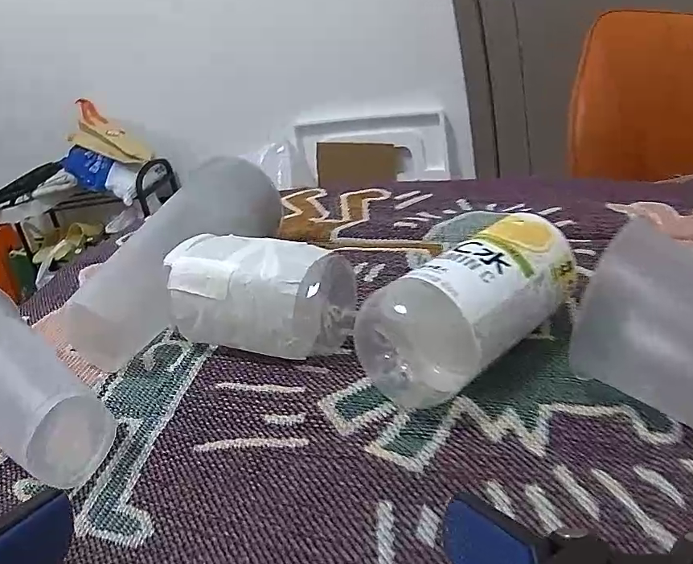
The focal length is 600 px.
<question>distance camera the point at (510, 167)
Use metres. Leave out the unit.</question>
<answer>1.66</answer>
<question>What depth would a depth sensor at the camera report for the point at (306, 45)? Use metres. Leave out the unit.</question>
<answer>1.64</answer>
<question>How far are the point at (91, 112) and the point at (306, 45) from each other? Use metres. Leave out the unit.</question>
<answer>0.78</answer>
